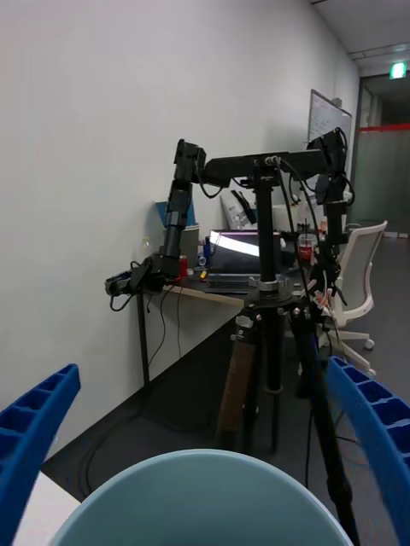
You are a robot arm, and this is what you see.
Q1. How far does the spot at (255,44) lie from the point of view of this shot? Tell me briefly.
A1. 8.1 ft, roughly.

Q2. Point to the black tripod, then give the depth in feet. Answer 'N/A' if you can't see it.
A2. (260,342), 2.3 ft

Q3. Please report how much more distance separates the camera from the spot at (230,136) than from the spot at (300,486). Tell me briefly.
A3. 7.0 ft behind.

